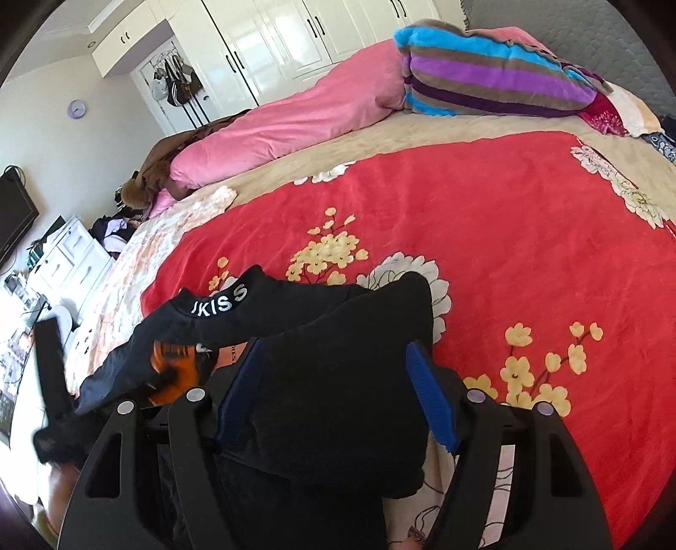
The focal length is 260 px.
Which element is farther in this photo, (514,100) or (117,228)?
(117,228)

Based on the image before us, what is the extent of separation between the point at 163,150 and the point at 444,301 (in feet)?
3.665

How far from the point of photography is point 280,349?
0.635 ft

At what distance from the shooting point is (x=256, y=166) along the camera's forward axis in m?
0.697

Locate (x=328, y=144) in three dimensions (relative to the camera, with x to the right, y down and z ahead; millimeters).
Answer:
(-18, -349, 613)

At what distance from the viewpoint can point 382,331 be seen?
173mm

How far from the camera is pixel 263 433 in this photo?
0.509 ft

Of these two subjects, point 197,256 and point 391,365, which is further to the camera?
point 197,256

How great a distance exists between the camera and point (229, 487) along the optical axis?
0.459 ft

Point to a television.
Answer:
(13, 220)

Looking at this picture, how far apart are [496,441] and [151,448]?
4.12 inches

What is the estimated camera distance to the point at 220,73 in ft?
5.506

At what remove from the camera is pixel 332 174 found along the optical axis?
1.373ft

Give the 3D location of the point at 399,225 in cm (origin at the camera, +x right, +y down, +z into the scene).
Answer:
(7.2, -6.0, 28.3)

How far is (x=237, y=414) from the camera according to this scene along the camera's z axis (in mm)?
73

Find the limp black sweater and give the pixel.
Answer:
(338, 380)

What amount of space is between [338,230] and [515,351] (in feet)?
0.789

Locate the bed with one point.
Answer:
(422,140)

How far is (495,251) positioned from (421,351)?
0.568ft

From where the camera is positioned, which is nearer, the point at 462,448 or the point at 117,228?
the point at 462,448
